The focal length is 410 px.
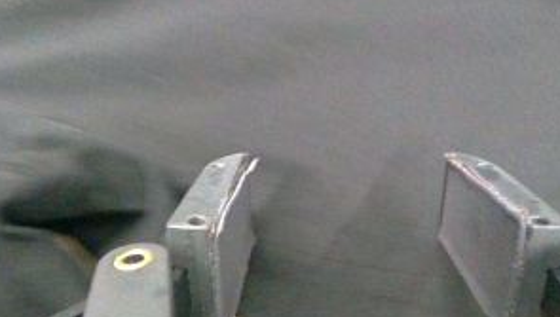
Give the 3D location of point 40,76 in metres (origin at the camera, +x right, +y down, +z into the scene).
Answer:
(-0.095, -0.033, 0.169)

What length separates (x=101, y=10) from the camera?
18.7 cm

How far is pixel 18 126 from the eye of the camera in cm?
15.4

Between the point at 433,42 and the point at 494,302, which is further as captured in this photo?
the point at 433,42

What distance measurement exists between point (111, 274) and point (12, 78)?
14.0 cm

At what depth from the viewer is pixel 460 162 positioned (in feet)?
0.31

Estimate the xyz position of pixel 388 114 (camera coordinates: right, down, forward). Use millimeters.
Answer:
(42, -17, 158)

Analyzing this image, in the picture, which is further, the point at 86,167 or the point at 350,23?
the point at 350,23

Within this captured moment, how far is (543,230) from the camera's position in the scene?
0.07 metres

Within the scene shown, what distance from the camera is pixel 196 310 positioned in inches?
2.87

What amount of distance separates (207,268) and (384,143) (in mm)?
98

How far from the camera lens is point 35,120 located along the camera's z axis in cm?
15.6

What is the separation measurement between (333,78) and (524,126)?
0.252ft

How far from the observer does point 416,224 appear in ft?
0.42

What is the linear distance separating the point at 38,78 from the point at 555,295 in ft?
0.60

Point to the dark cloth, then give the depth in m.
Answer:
(376, 76), 0.168 m

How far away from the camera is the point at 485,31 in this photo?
17.8 cm

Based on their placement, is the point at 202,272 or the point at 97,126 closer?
the point at 202,272
